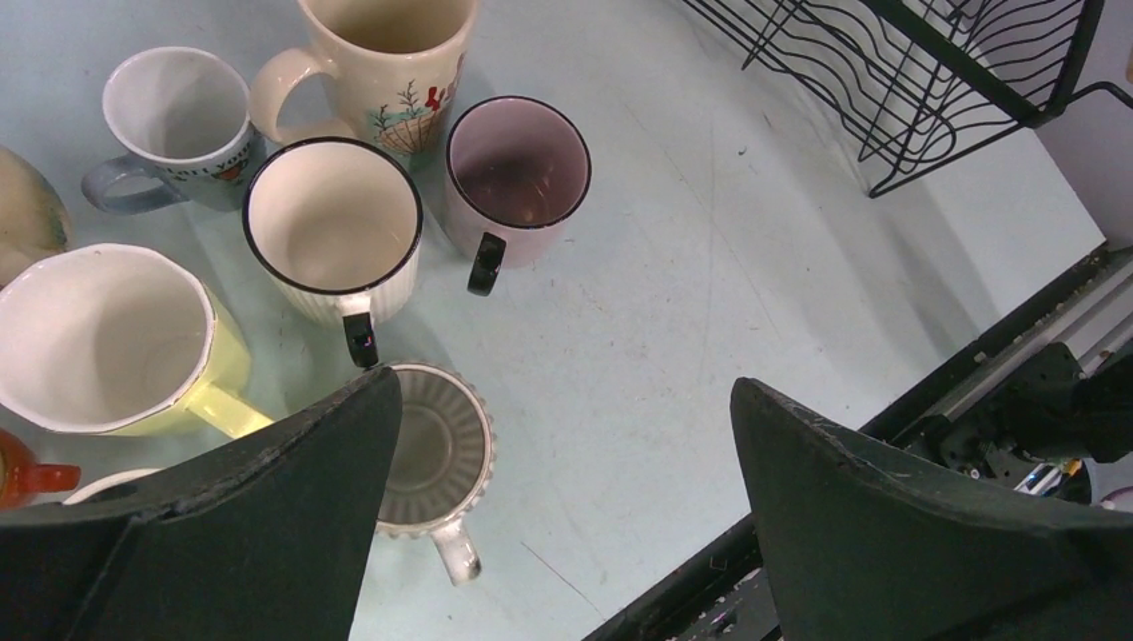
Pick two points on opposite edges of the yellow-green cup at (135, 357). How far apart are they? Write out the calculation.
Actual size ≈ 8.2 cm
Edge pixels: (134, 435), (138, 248)
Apparent size = sqrt((138 - 134)^2 + (435 - 248)^2) = 187 px
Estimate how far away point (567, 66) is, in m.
0.474
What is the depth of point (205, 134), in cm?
34.2
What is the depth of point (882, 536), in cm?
7.8
